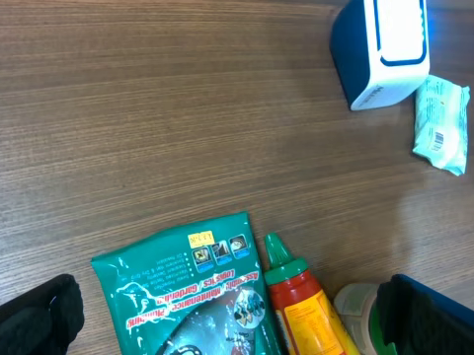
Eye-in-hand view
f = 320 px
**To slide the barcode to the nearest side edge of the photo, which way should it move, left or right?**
Right

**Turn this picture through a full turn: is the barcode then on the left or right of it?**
Right

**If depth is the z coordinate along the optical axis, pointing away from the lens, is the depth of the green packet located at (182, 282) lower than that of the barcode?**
Yes

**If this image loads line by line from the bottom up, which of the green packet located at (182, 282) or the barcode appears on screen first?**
The green packet

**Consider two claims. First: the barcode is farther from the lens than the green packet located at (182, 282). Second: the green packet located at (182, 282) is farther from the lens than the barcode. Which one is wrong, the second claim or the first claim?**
The second claim

